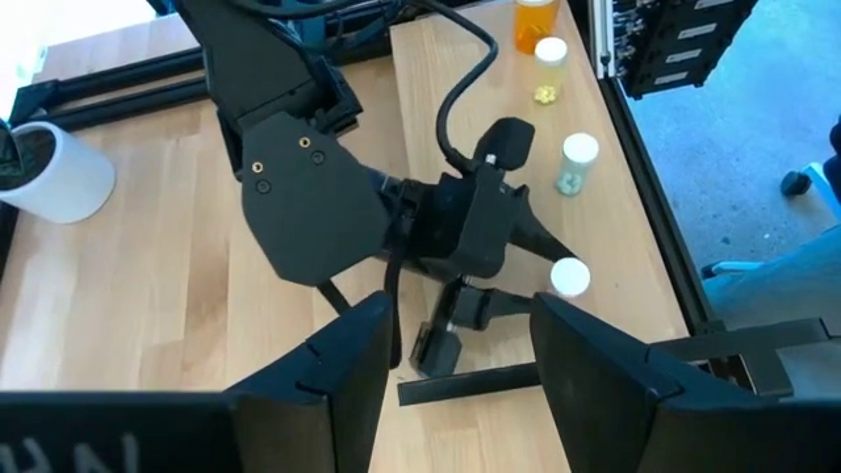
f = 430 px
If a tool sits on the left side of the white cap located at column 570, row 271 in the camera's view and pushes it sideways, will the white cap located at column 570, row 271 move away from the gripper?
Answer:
Yes.
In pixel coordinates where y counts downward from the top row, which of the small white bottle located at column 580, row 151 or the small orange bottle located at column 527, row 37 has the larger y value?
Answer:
The small white bottle.
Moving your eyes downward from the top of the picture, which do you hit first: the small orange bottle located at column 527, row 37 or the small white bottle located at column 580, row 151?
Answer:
The small orange bottle.
